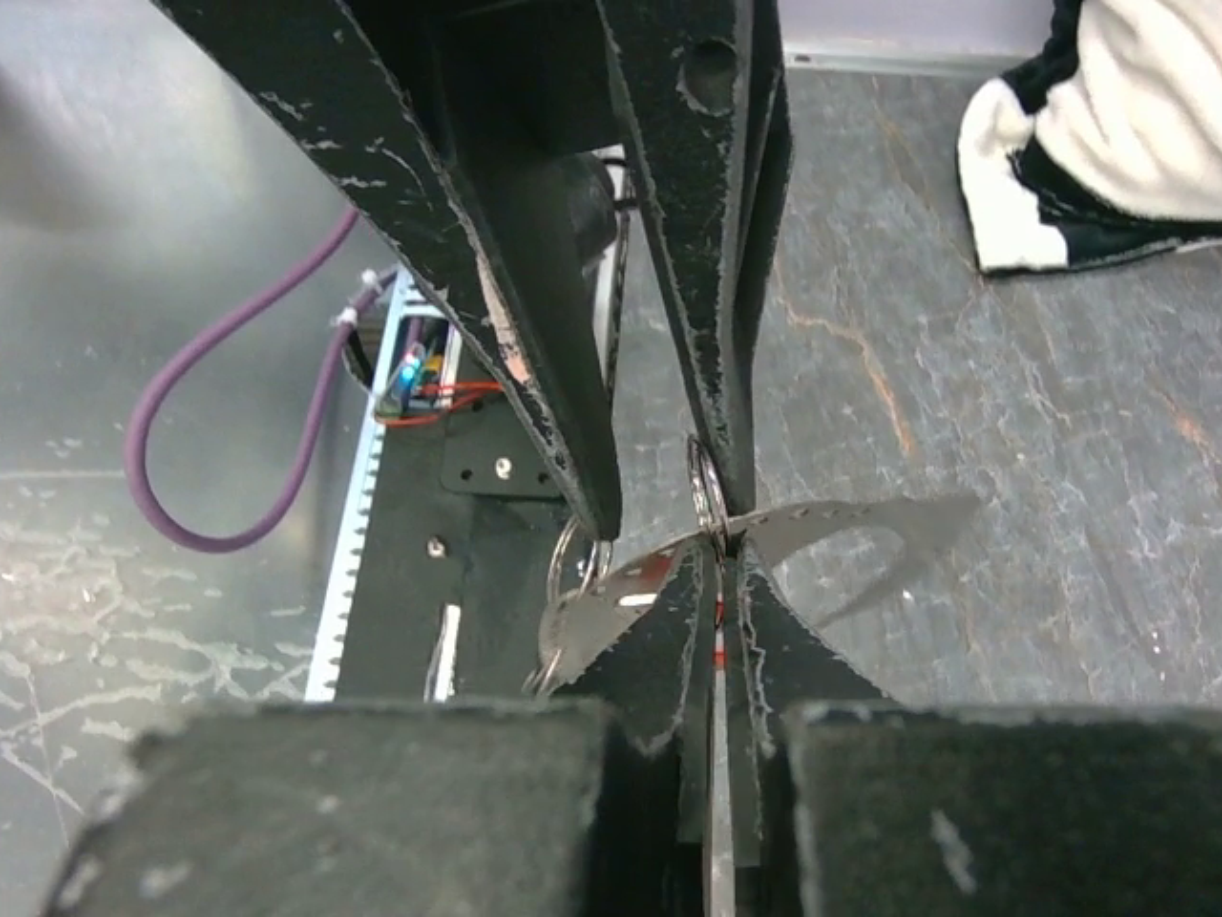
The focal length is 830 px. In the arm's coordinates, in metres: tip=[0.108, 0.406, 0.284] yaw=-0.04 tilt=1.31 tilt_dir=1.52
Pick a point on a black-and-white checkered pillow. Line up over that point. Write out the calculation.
Black-and-white checkered pillow: pixel (1209, 123)
Going straight down, the gripper lands at: (688, 728)
Error right in the picture ~ 0.268 m
Error up in the picture ~ 0.301 m
Picture right, in the arm's axes = (cos(yaw), sin(yaw)) = (cos(-0.04), sin(-0.04)) = (0.999, -0.040)
Picture up, in the arm's axes = (-sin(yaw), cos(yaw)) = (0.040, 0.999)
Move = error right * picture right + error up * picture up = 0.268 * (0.999, -0.040) + 0.301 * (0.040, 0.999) = (0.280, 0.290) m
New position = tip + move = (0.108, 0.406) + (0.280, 0.290) = (0.388, 0.696) m
Distance to move = sqrt(0.280**2 + 0.290**2) = 0.403 m
Lined up before moving (within 0.02 m)? 0.403 >= 0.02, so no
